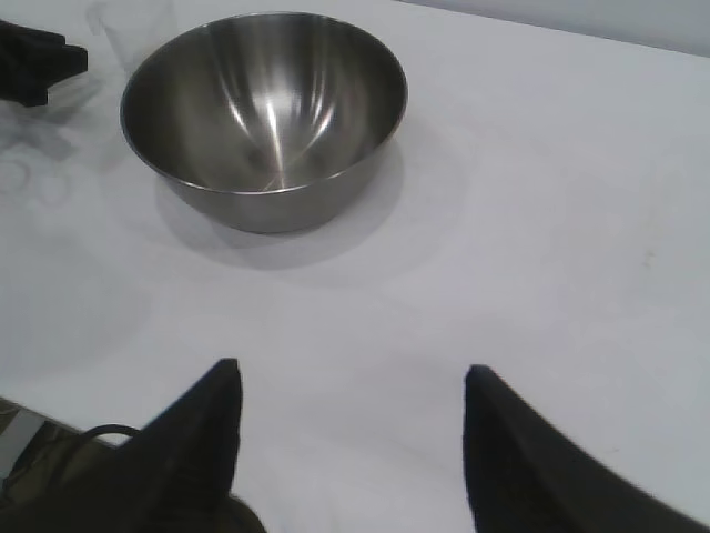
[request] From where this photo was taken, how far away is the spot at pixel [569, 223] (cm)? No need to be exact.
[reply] 42cm.
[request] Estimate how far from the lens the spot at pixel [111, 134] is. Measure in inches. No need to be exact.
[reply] 19in.
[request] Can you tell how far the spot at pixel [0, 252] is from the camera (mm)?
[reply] 409mm.
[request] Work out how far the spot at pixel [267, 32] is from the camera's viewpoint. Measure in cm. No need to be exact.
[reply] 46cm.
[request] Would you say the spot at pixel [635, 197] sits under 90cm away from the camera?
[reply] Yes.
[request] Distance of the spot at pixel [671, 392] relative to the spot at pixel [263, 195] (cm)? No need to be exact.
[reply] 27cm.
